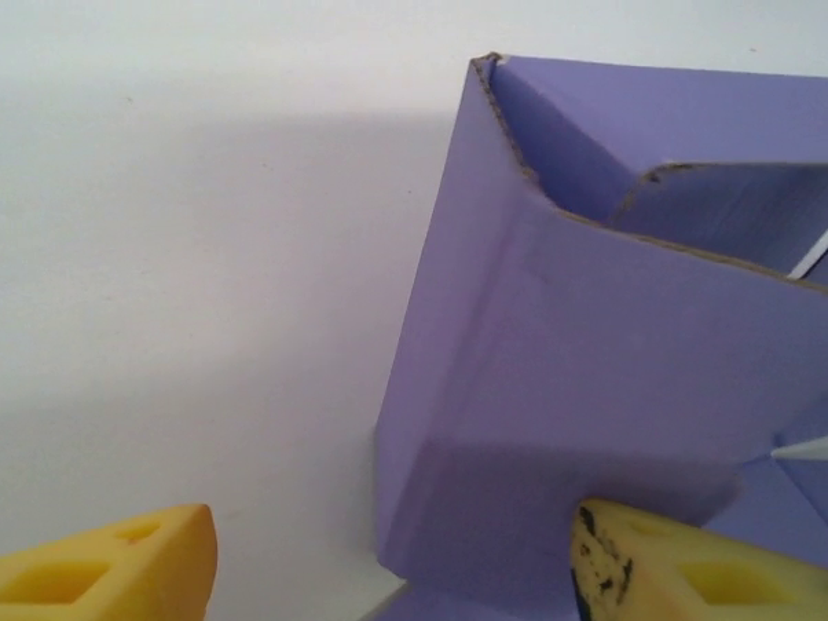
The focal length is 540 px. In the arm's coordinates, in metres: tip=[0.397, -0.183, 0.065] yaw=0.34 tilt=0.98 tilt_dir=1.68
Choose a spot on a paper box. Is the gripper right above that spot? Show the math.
Paper box: at (612, 338)
Where the gripper would land: (331, 556)
Offset right in the picture: about 0.014 m
Offset up in the picture: about 0.018 m
Picture right, in the arm's axes = (cos(yaw), sin(yaw)) = (cos(0.34), sin(0.34)) = (0.943, 0.333)
Picture up, in the arm's axes = (-sin(yaw), cos(yaw)) = (-0.333, 0.943)
Move = offset right * picture right + offset up * picture up = 0.014 * (0.943, 0.333) + 0.018 * (-0.333, 0.943) = (0.007, 0.022) m
Goal = tip + move = (0.397, -0.183) + (0.007, 0.022) = (0.404, -0.161) m
Distance to move = sqrt(0.007^2 + 0.022^2) = 0.023 m
Lined up (within 0.02 m)? 0.023 >= 0.02, so no
